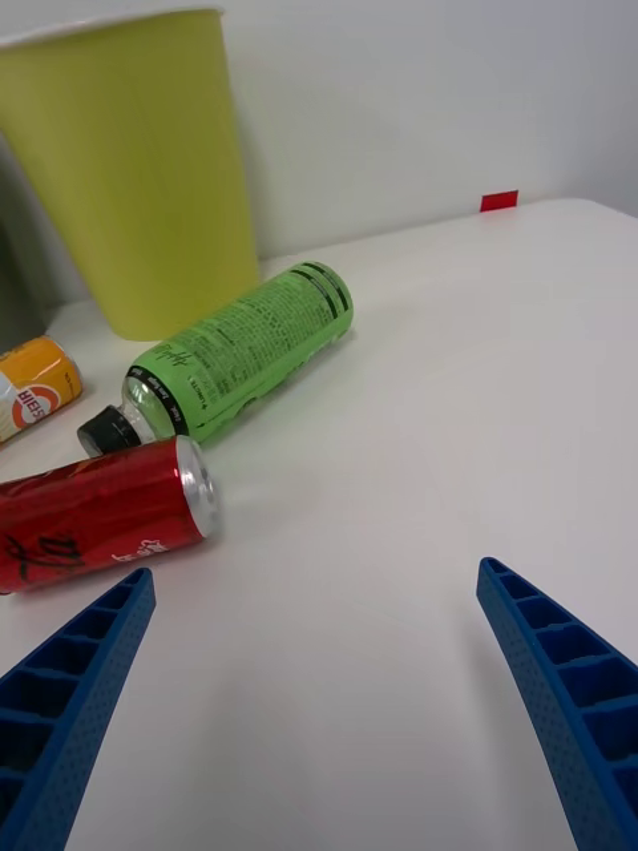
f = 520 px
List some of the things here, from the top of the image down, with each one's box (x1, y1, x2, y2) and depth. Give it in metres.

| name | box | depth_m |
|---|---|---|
| yellow bucket | [0, 9, 258, 340] | 0.370 |
| green bottle | [78, 262, 354, 456] | 0.295 |
| orange can | [0, 336, 82, 445] | 0.372 |
| red soda can | [0, 436, 218, 593] | 0.223 |

